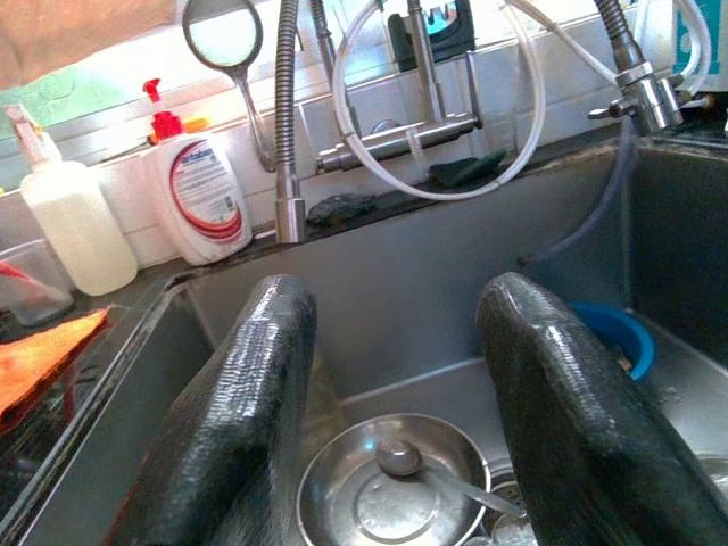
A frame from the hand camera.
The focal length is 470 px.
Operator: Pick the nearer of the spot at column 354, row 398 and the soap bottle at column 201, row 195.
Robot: The soap bottle at column 201, row 195.
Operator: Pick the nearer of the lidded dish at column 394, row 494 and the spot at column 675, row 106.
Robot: The spot at column 675, row 106.
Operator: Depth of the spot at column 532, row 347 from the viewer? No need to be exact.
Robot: 0.07 meters.
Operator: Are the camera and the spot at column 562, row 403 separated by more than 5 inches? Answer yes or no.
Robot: No.
